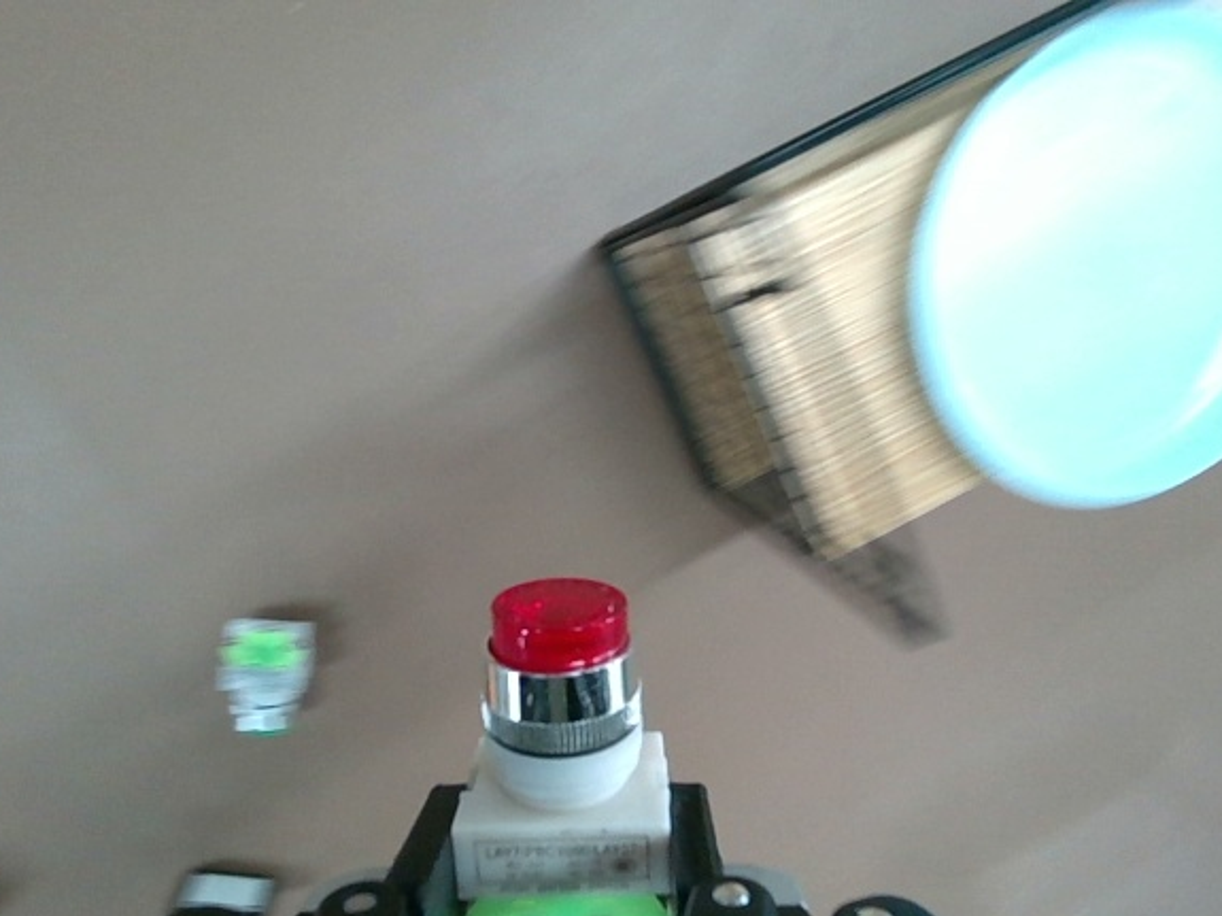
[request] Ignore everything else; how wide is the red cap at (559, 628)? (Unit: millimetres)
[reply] 23 mm
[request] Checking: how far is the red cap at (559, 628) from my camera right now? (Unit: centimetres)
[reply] 13.6 cm
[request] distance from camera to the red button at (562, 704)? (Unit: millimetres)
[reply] 136 mm
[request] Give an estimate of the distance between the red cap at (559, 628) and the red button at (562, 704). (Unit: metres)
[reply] 0.013 m
